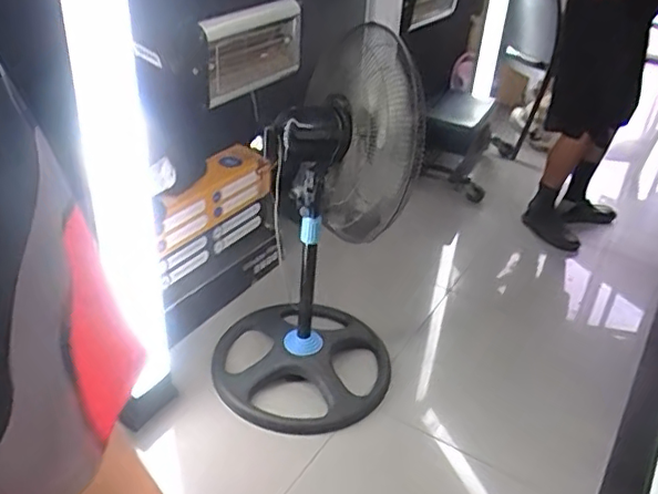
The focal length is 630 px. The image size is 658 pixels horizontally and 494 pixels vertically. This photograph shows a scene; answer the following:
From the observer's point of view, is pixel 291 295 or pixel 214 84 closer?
pixel 214 84

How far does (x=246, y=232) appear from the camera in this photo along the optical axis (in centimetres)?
209.7

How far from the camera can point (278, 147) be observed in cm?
140.7

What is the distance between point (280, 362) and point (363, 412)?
266mm

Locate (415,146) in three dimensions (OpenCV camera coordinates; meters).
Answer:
(0.175, -0.202, 1.278)

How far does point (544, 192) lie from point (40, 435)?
8.023 feet

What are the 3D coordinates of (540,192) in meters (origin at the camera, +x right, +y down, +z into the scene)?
(0.836, -0.217, 2.514)

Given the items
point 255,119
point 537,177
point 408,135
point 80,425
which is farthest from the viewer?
point 537,177

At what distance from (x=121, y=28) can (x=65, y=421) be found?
1016 millimetres

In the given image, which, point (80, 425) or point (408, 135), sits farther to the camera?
point (408, 135)

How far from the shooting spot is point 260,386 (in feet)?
5.616

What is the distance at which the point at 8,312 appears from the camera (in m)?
0.248

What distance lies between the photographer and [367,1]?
1957 millimetres

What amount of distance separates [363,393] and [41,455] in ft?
4.796

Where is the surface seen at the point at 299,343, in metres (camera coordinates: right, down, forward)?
(-0.080, 0.264, 1.729)

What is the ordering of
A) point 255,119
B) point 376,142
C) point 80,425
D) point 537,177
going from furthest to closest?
point 537,177 → point 255,119 → point 376,142 → point 80,425

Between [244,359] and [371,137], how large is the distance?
73.6cm

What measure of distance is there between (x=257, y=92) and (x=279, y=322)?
2.286ft

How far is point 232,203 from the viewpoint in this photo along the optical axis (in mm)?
1938

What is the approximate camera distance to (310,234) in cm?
154.9

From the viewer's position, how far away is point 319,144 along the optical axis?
150.1 centimetres

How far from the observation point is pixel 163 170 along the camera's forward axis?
1.629 m
